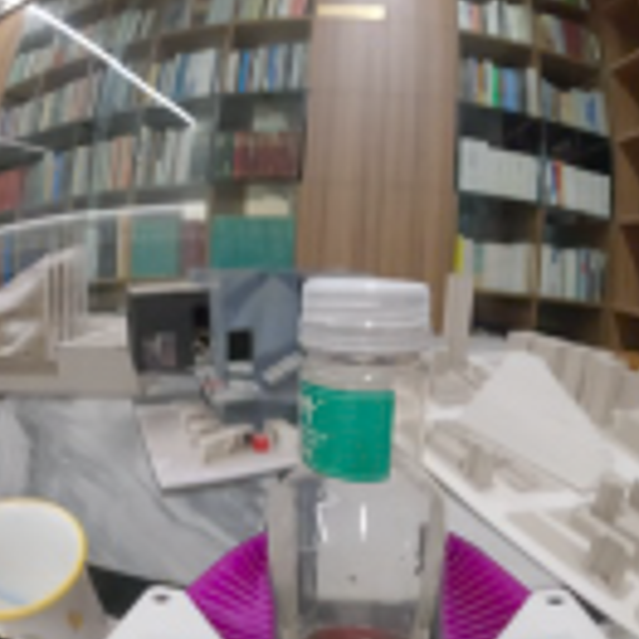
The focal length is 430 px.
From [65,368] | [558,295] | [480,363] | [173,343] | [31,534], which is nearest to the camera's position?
[31,534]

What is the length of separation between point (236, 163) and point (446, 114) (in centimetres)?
107.2

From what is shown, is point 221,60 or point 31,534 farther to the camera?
point 221,60

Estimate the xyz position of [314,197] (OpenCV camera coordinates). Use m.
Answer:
(-0.031, -0.592, 2.011)

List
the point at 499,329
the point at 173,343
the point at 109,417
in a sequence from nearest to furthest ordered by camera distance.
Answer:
the point at 173,343 → the point at 109,417 → the point at 499,329

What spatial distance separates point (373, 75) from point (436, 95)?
33.3 cm

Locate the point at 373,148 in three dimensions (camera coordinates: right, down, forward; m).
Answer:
(0.245, -0.840, 1.959)

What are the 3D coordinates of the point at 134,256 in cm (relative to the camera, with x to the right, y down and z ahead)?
(-99.8, -35.8, 213.1)

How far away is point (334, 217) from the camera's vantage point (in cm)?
201.5

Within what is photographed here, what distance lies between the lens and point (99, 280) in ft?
7.11

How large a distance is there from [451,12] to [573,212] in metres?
1.32

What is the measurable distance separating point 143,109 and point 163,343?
2.11m

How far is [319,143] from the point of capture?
1.97 m

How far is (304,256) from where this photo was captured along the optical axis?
2.05 m

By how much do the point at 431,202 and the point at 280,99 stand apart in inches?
37.12

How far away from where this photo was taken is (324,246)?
2.03 m

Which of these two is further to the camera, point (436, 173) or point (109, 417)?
point (436, 173)

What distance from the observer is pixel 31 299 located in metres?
0.69

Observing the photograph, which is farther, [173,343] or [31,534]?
[173,343]

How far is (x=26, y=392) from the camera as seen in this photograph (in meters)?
0.63

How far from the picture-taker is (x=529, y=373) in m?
0.54

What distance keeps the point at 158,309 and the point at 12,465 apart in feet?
0.89

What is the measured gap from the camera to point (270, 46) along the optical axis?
1.94m
